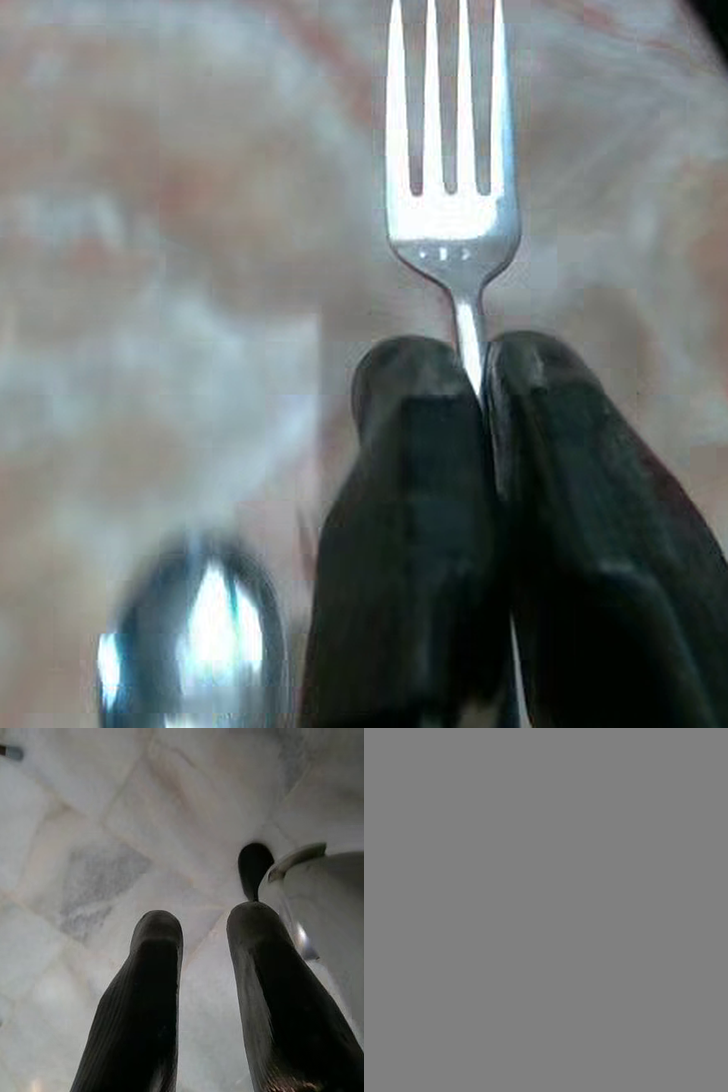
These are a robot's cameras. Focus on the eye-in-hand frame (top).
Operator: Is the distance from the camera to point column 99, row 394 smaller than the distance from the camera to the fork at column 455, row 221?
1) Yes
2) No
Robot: 2
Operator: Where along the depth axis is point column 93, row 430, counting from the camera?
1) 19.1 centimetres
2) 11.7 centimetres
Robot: 1
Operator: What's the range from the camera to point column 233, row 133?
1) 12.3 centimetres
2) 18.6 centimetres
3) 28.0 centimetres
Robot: 3
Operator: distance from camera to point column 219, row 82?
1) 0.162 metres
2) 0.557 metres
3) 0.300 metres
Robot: 3
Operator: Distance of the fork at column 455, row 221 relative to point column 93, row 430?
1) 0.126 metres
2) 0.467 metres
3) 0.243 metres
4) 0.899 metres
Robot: 1
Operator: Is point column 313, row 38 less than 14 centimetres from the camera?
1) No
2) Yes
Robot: 1
